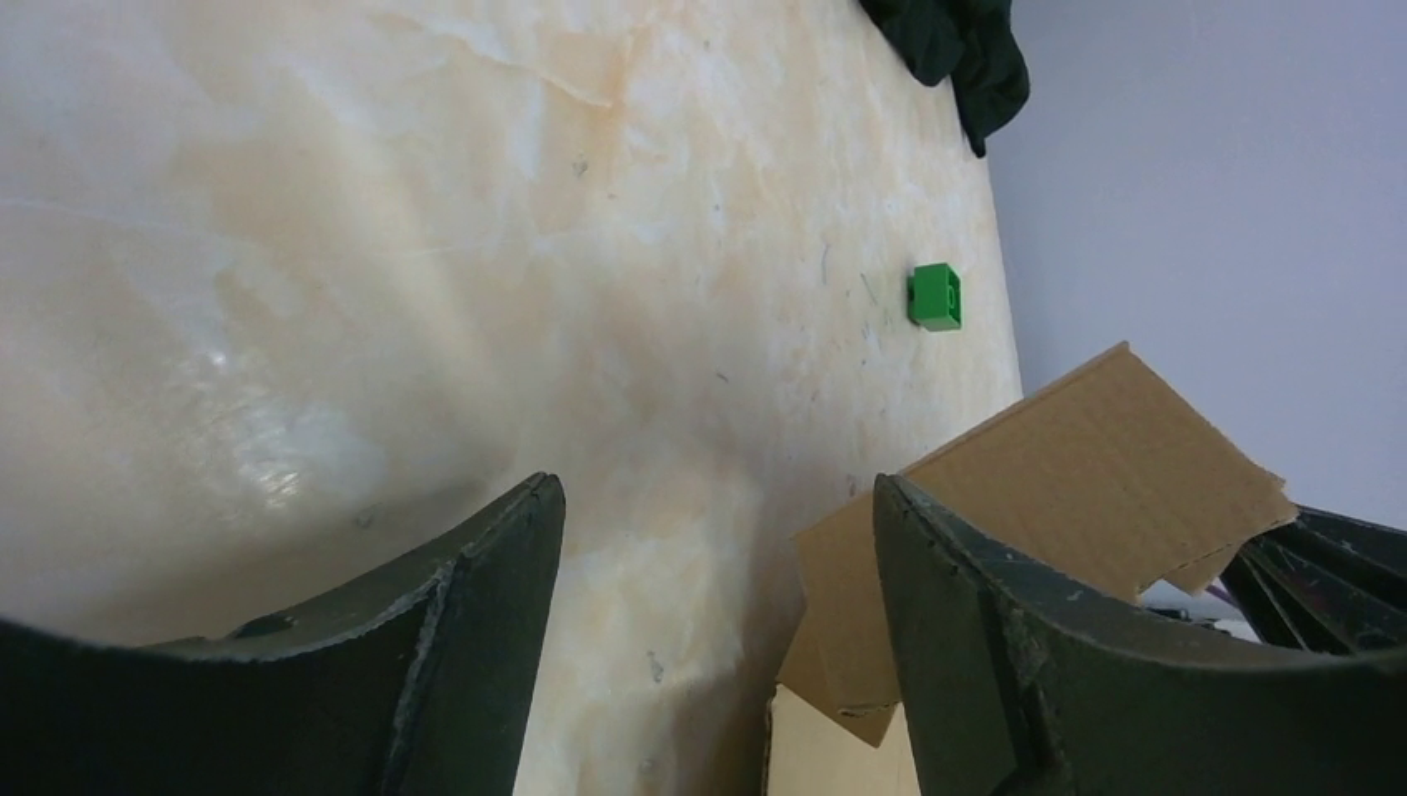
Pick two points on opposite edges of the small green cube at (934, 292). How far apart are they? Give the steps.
Actual span ≈ 3.8 cm
Endpoints: (934, 264), (934, 330)
Apparent span = 330 - 264 = 66 px
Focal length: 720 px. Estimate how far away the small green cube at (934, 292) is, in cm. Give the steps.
Distance from the camera = focal length × actual span / apparent span = 720 × 3.8 / 66 = 41.5 cm
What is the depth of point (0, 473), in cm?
8.7
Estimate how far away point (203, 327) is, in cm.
10.7
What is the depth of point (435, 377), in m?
0.14
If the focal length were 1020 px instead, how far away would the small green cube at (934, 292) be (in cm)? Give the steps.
Distance from the camera = focal length × actual span / apparent span = 1020 × 3.8 / 66 = 58.7 cm
